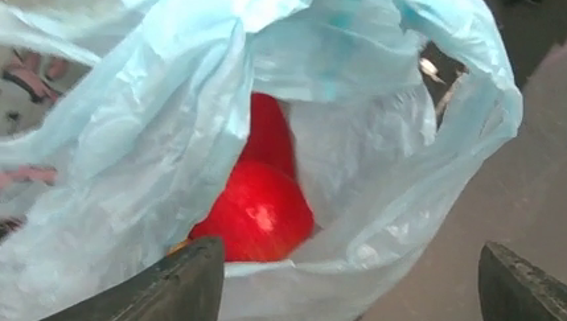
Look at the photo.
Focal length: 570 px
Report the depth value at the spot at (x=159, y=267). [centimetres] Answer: approx. 12.3 cm
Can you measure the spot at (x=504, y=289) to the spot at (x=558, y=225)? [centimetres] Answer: approx. 44.8 cm
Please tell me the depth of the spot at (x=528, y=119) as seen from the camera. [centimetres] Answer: approx. 52.1 cm
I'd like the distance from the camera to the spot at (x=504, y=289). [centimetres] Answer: approx. 12.1 cm
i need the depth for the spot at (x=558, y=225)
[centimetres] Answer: approx. 51.3 cm
